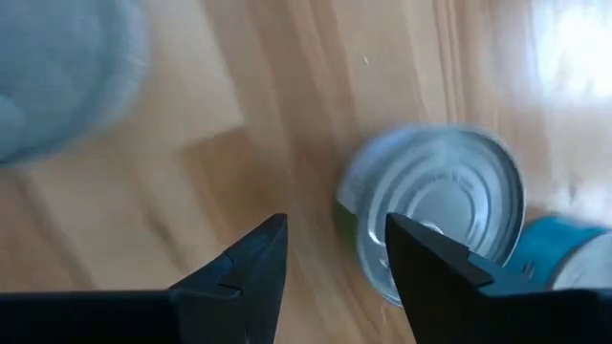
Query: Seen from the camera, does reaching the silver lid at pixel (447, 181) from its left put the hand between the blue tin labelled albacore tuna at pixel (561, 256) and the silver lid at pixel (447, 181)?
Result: no
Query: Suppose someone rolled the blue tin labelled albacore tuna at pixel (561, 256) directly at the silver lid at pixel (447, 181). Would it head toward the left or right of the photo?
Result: left
